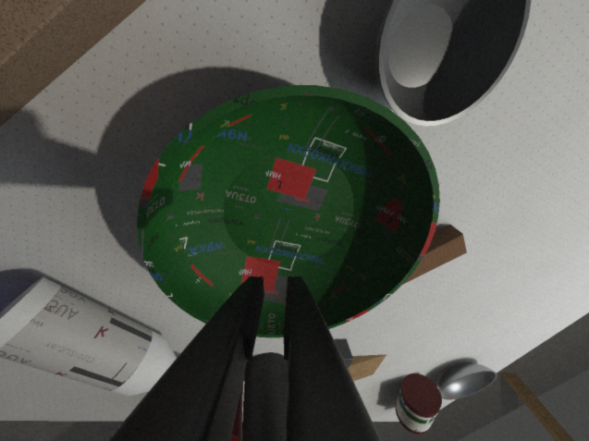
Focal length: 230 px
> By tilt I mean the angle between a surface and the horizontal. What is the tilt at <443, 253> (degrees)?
0
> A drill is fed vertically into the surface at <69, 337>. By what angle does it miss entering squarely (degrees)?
54
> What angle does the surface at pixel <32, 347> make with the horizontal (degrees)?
26
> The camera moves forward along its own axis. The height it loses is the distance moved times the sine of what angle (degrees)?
57
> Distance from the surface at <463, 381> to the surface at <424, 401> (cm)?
14.6
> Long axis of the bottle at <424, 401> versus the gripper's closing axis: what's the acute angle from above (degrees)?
84
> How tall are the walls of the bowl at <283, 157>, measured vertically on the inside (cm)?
5.3
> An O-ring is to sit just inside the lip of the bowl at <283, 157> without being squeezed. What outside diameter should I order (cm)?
20.6
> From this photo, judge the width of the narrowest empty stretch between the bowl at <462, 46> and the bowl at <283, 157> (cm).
0.8
